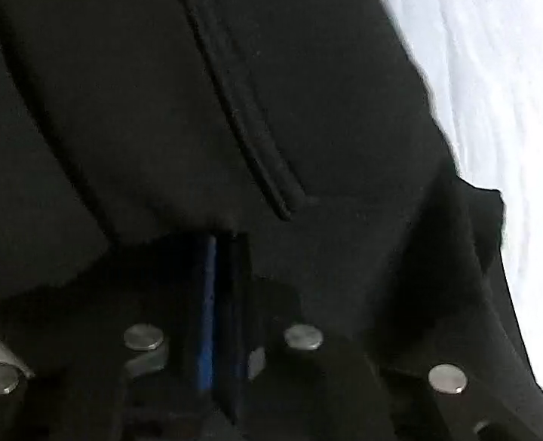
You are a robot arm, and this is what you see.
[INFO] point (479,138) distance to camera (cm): 32
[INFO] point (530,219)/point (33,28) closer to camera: point (33,28)
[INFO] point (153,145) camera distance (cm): 12
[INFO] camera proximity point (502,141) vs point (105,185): point (105,185)
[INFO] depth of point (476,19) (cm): 35
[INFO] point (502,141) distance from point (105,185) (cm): 32
